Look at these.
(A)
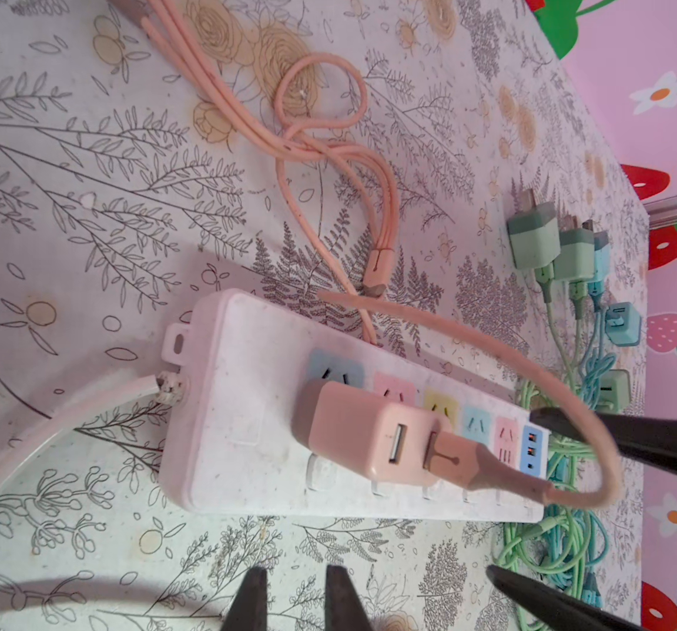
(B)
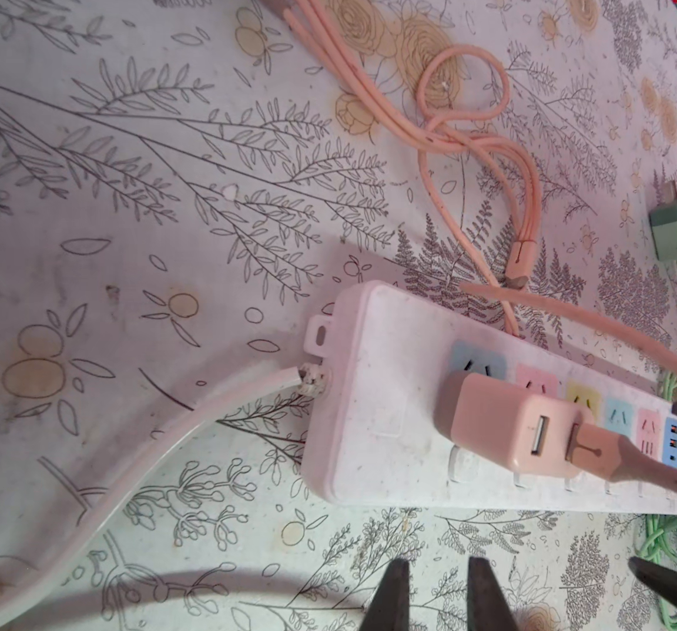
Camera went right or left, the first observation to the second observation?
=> left
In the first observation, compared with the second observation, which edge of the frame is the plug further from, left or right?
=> right
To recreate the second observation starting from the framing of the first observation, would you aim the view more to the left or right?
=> left
